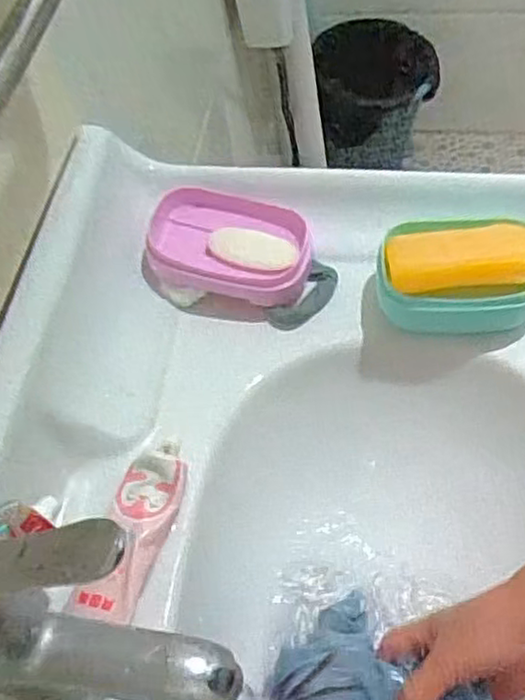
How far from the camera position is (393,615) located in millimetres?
483

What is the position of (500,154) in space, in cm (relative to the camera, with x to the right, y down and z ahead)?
(58.9, -46.7, 168.8)

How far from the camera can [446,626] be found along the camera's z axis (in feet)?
1.229

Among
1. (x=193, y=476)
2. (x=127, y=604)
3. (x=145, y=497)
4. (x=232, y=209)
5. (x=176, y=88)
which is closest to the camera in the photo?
(x=127, y=604)

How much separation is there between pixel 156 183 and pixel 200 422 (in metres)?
0.194

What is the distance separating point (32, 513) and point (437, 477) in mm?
295

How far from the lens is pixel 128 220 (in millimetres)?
550

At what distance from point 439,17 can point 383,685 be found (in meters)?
1.485

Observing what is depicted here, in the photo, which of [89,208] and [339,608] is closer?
[339,608]

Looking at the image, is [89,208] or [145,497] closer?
[145,497]

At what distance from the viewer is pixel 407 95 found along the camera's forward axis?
4.742 feet

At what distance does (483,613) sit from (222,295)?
297 millimetres

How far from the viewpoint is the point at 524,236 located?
1.545ft

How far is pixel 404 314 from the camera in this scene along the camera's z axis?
484mm

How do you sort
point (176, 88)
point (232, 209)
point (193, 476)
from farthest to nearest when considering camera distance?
point (176, 88) → point (232, 209) → point (193, 476)

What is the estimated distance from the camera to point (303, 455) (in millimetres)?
513

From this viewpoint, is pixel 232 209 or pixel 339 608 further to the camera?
pixel 232 209

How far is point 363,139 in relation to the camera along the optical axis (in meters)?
1.523

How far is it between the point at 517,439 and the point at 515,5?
4.285 ft

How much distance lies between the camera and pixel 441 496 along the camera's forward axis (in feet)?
1.646

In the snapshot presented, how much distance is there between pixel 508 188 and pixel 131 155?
0.960 ft

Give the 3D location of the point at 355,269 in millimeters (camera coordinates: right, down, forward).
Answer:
(75, -60, 544)

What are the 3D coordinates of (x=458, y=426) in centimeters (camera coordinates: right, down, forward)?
(15.2, 6.1, 50.2)
